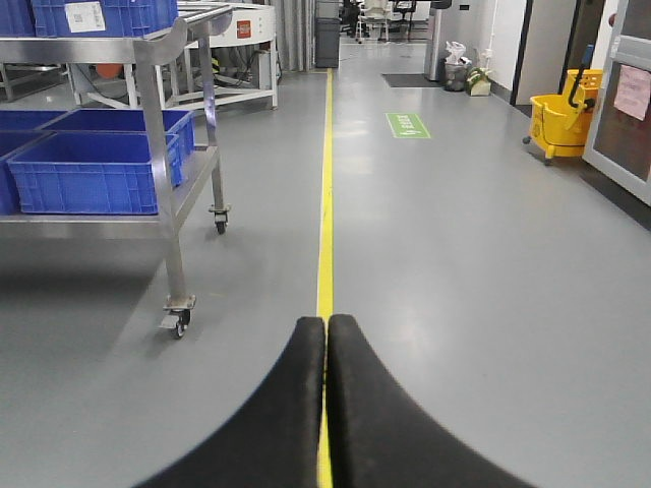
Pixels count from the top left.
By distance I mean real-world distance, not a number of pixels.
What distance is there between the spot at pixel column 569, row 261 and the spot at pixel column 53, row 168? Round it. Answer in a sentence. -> The Euclidean distance from the spot at pixel column 569, row 261 to the spot at pixel column 53, row 168 measures 191 centimeters.
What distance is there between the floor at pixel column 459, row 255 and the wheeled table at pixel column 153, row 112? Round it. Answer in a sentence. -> The Euclidean distance from the floor at pixel column 459, row 255 to the wheeled table at pixel column 153, row 112 measures 135 centimeters.
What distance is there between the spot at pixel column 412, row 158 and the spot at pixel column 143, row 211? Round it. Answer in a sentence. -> The Euclidean distance from the spot at pixel column 412, row 158 to the spot at pixel column 143, row 211 measures 211 centimeters.
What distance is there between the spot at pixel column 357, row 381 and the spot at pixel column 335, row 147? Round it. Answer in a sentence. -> The Euclidean distance from the spot at pixel column 357, row 381 to the spot at pixel column 335, row 147 measures 341 centimeters.
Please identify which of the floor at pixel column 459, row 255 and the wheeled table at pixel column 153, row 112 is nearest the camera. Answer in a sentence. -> The floor at pixel column 459, row 255 and the wheeled table at pixel column 153, row 112 differ in depth, and the closer of them is the wheeled table.
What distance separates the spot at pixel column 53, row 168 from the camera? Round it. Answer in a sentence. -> Seen from the camera, the spot at pixel column 53, row 168 lies at a depth of 146 centimeters.
